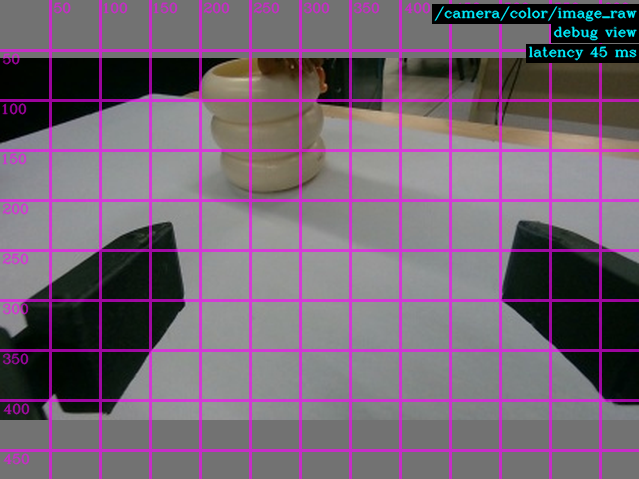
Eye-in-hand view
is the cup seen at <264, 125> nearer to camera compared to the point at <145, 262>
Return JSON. {"value": false}
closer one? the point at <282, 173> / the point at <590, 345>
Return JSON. {"value": "point at <590, 345>"}
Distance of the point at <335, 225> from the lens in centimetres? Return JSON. {"value_cm": 26.1}
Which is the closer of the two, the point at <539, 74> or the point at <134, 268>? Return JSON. {"value": "point at <134, 268>"}
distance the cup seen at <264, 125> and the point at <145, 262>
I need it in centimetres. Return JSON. {"value_cm": 21.5}
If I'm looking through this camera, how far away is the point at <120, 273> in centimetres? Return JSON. {"value_cm": 6.7}
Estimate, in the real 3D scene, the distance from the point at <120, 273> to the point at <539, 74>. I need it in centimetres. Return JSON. {"value_cm": 158.4}
